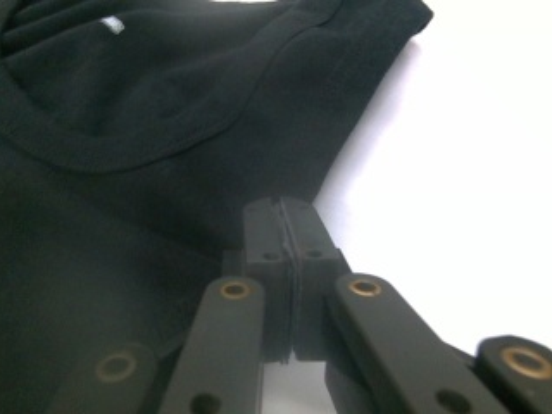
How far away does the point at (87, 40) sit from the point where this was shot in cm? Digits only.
16.6
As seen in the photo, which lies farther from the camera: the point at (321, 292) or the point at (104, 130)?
point at (104, 130)
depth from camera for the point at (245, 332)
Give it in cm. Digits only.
6.0
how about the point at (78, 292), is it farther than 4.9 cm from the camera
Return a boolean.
true
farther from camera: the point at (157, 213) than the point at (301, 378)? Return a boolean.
true
